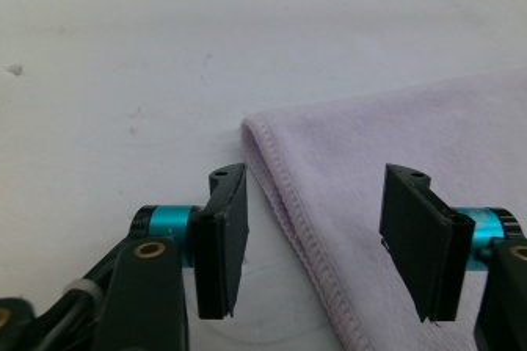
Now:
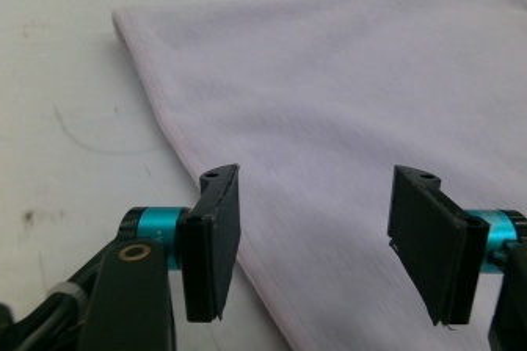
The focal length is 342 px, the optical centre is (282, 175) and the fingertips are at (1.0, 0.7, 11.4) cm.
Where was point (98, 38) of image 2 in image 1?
[215, 137]
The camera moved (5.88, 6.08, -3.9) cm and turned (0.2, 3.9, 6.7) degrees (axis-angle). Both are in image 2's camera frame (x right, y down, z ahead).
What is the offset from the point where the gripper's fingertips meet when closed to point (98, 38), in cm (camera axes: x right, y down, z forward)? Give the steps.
Match in image 1: (215, 137)
Lens distortion: small
Without the rotation = (215, 137) rotated by (-0.2, -3.9, -6.7) degrees = (187, 147)
Shift in y = 147 - 38 = 109 px
Pixels from centre = 147 - 175 = -28 px
Depth = (focal length * move down - pixels from centre * move ahead) / shift = (342 * 6.08 - (-28) * (-3.9)) / 109 = (2079.36 - 109.2) / 109 = 1970.16 / 109 = 18.1 cm
Right of the camera ~ -9.9 cm
Down from the camera ~ -7.4 cm
From the fingertips = (right, down, depth) - fingertips = (-9.9, -7.4, 18.1) - (1.0, 0.7, 11.4) = (-10.9, -8.1, 6.7) cm
If I closed now, would that point be between the fingertips? no
